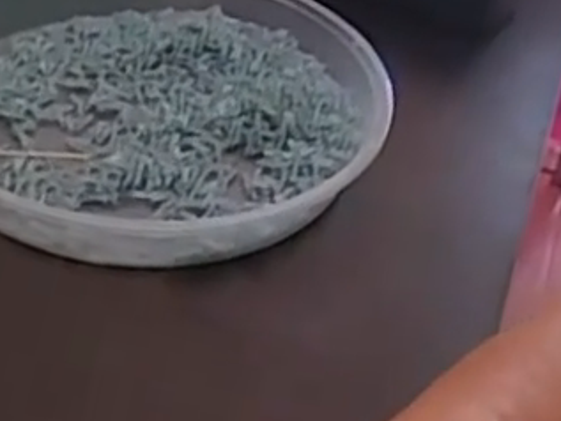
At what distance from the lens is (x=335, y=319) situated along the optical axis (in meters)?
0.469

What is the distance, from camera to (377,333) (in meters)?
0.470

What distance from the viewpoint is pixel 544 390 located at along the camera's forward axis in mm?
345

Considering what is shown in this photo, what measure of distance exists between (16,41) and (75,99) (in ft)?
0.203

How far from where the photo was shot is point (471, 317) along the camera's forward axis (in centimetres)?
48.4

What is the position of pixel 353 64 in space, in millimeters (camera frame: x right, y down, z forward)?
(37, -75, 576)

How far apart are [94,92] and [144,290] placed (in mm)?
142

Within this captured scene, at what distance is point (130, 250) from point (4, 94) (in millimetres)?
135

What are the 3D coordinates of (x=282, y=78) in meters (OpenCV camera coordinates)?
(0.001, -0.068, 0.573)

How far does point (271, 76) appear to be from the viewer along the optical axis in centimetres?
57.3

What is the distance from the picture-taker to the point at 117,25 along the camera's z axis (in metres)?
0.607

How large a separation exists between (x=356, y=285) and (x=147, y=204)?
9.9cm

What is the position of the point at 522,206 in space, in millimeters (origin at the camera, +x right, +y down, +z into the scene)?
(113, -3, 542)

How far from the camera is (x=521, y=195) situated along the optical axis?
54.4 cm

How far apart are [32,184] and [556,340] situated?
239 millimetres

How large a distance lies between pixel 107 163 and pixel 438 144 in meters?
0.177

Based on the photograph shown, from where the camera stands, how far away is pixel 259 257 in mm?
479

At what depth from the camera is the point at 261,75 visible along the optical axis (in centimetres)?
57.4
